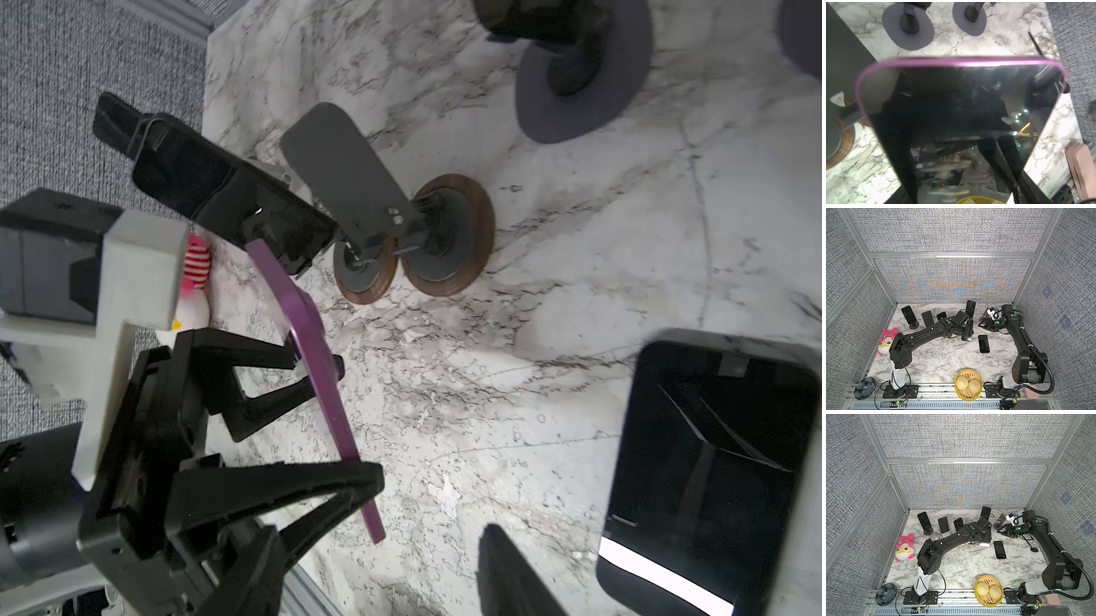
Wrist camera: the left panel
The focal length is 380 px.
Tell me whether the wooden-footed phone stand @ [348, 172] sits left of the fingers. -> Yes
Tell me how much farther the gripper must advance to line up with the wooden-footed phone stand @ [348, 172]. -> Approx. 20.0 centimetres
